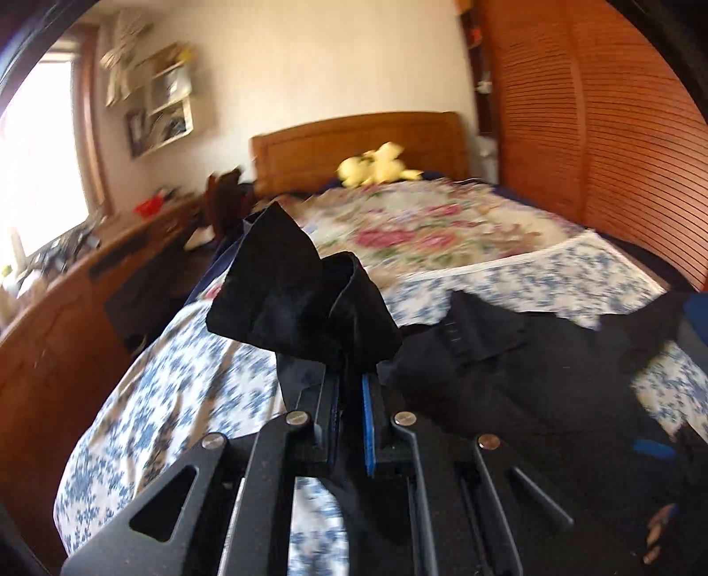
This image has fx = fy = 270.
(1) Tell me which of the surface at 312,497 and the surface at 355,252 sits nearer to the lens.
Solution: Looking at the surface at 312,497 and the surface at 355,252, the camera sits closer to the surface at 312,497.
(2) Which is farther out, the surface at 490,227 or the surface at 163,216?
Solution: Of the surface at 490,227 and the surface at 163,216, the more remote from the camera is the surface at 163,216.
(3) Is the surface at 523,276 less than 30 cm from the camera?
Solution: no
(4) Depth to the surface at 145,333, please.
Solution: The photo places the surface at 145,333 at a depth of 98.4 cm.
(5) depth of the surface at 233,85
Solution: From the lens, the surface at 233,85 is about 133.6 cm away.
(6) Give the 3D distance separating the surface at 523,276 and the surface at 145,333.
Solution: A string stretched from the surface at 523,276 to the surface at 145,333 would measure 145.2 cm.
